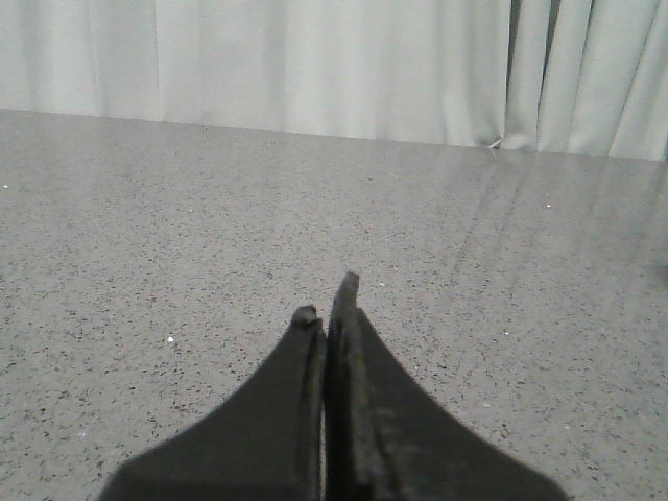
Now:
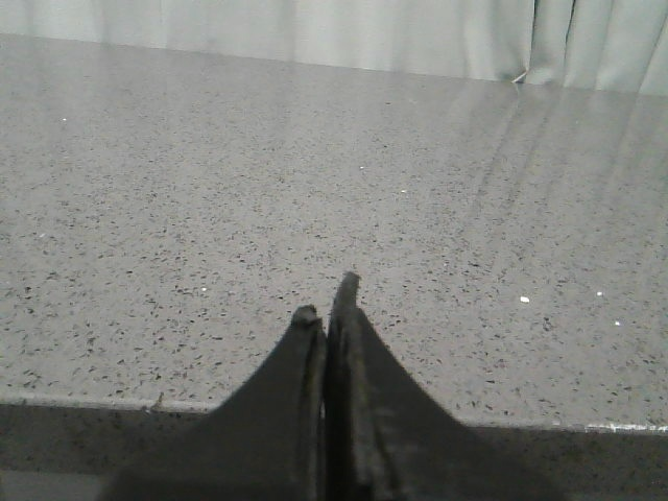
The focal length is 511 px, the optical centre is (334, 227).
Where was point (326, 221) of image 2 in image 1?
hidden
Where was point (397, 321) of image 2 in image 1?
hidden
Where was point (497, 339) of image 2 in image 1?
hidden
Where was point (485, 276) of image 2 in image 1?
[455, 375]
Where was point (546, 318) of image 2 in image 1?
[508, 420]
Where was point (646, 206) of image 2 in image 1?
[606, 290]
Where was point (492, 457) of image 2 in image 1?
on the gripper
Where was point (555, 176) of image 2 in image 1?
[524, 258]
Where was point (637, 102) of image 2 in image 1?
[606, 167]
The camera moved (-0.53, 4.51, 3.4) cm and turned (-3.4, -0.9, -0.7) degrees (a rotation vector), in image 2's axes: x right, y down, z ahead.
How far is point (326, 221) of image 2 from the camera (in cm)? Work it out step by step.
Same point in image 1: hidden, so can't triangulate
Depth ≈ 31.8 cm
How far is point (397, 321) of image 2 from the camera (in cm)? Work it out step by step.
Same point in image 1: hidden, so can't triangulate
Depth ≈ 23.7 cm
